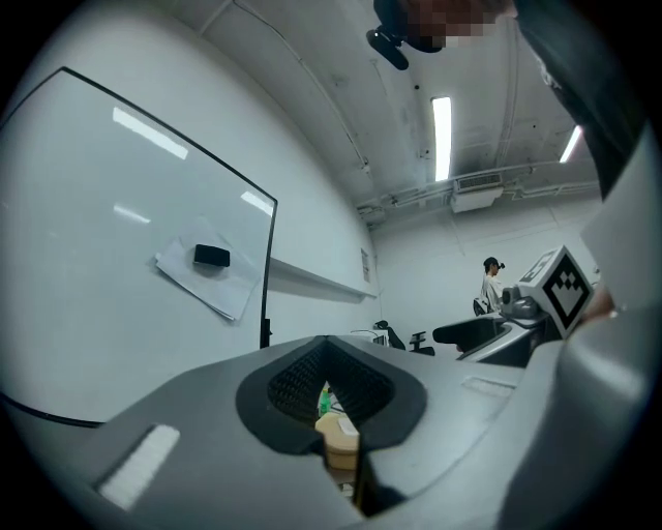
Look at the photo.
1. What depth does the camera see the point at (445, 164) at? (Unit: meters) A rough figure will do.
1.60 meters
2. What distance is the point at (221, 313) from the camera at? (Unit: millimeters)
424 millimeters
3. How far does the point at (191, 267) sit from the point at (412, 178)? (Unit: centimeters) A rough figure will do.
315 centimeters
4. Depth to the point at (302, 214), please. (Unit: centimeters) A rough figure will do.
125 centimeters
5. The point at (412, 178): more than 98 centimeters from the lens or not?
yes
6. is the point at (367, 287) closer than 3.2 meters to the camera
yes
